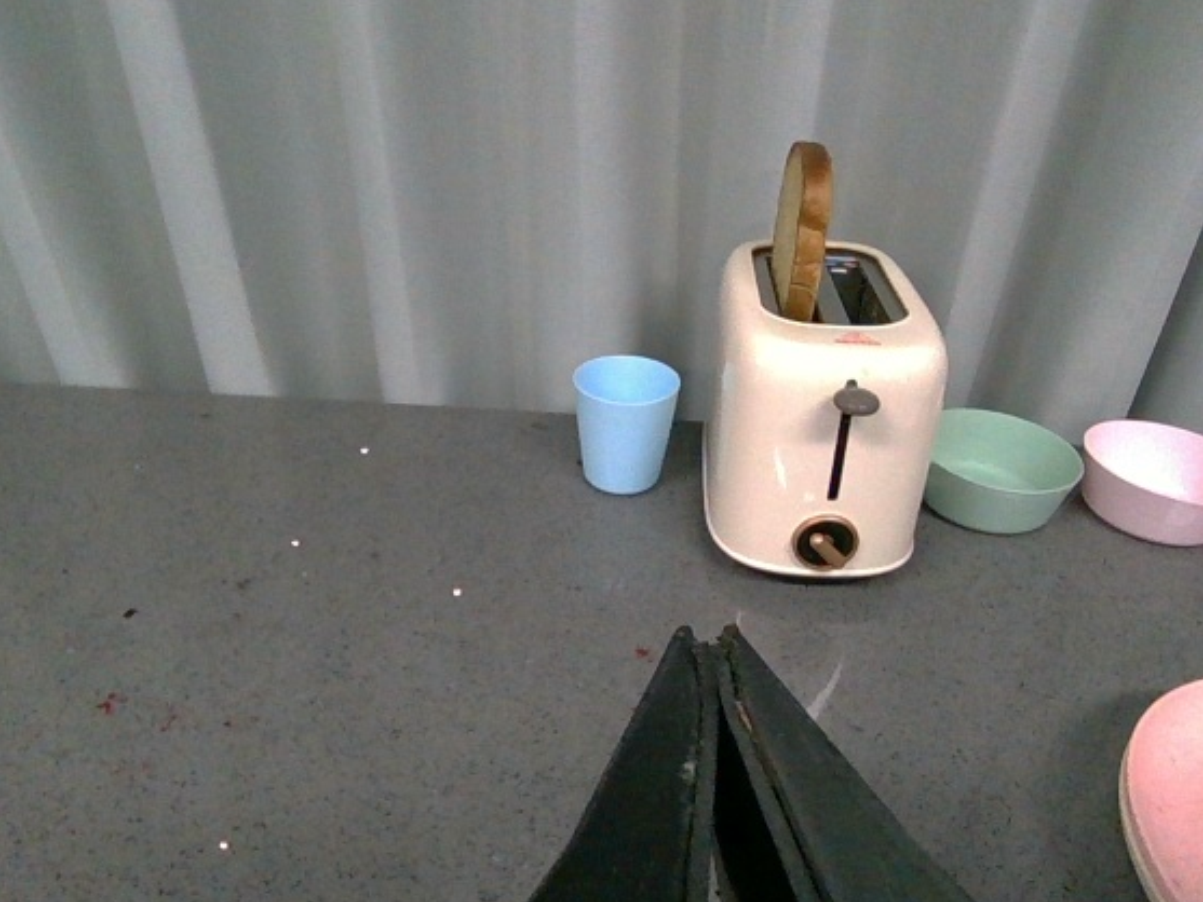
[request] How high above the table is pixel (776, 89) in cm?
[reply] 26.8
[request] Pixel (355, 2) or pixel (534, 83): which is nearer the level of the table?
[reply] pixel (534, 83)
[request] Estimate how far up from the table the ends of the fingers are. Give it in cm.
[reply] 27.5
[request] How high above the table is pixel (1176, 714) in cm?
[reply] 3.2
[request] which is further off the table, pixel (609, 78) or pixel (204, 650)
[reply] pixel (609, 78)
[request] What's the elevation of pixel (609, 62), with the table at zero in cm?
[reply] 28.2
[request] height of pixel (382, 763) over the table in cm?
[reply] 0.0
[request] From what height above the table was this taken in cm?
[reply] 34.5
